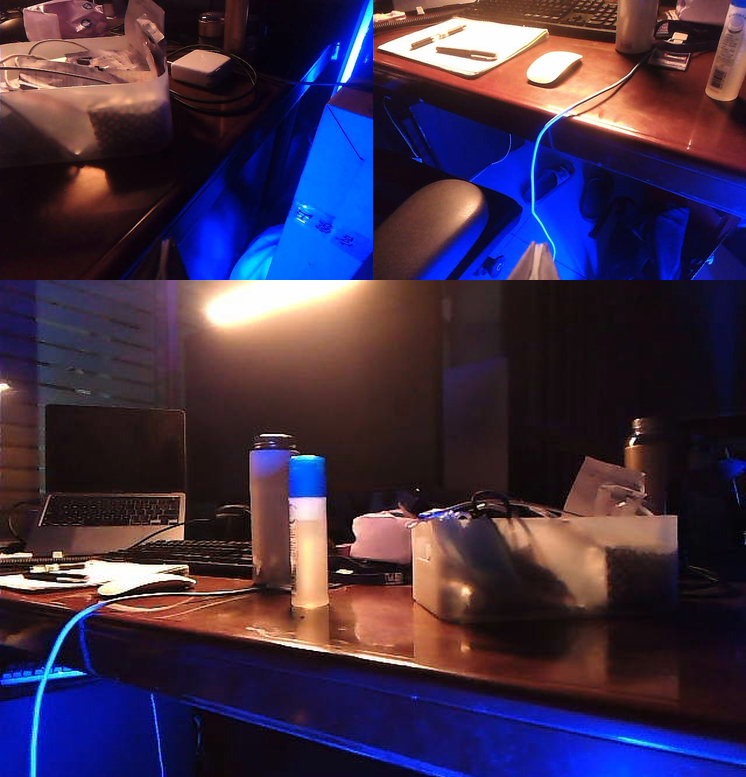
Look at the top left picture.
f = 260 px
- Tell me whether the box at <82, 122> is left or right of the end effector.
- left
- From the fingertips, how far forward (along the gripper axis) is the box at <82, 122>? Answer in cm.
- 16.3 cm
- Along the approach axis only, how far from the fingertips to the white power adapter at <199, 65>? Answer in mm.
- 350 mm
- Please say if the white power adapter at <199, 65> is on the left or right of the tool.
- right
